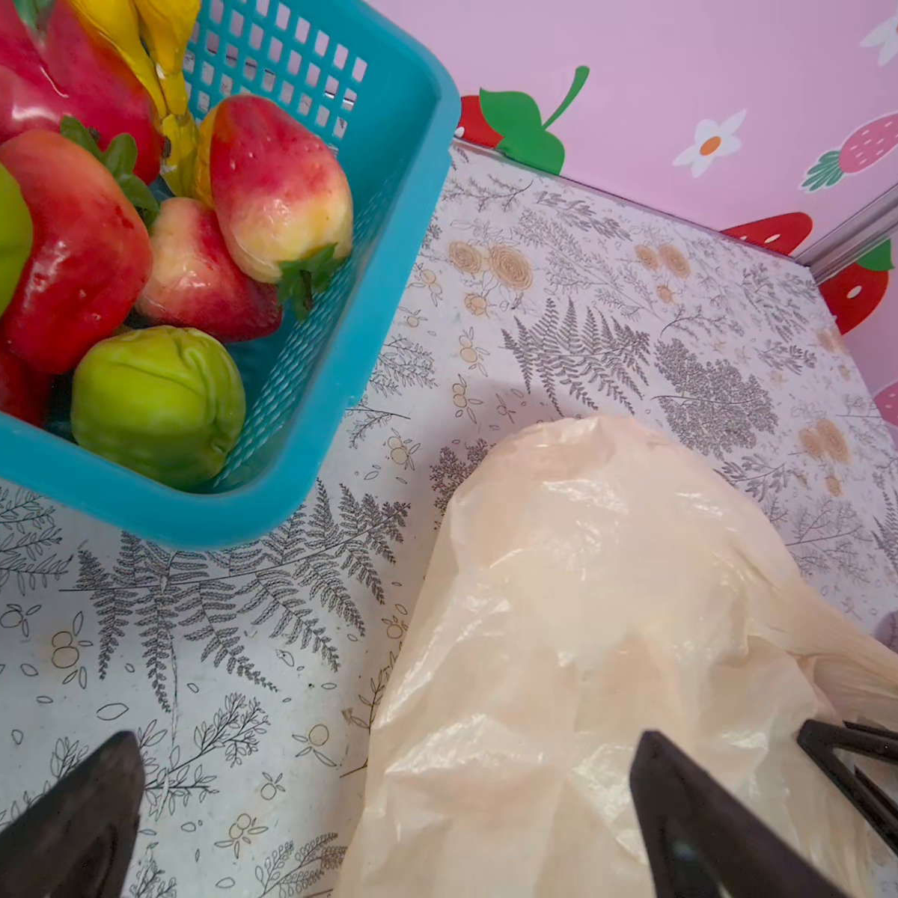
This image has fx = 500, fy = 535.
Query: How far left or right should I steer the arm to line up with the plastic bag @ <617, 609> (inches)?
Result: The left/right gap between the gripper fingers and the plastic bag @ <617, 609> measures 5.0 inches to the right.
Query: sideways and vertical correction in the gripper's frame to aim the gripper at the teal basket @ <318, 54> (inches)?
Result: In the gripper's frame, pointing the fingers straight at the teal basket @ <318, 54> calls for a shift of 1.2 inches to the left and 5.9 inches up.
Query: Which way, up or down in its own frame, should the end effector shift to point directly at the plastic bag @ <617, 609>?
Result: In gripper coordinates, pointing straight at the plastic bag @ <617, 609> requires the gripper to move down.
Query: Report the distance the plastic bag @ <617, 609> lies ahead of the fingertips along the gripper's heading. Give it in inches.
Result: The remaining forward travel before the fingers are even with the plastic bag @ <617, 609> is 6.0 inches.
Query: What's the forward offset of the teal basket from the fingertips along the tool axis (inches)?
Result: The teal basket lies ahead of the gripper tips, along the gripper axis, by 9.9 inches.
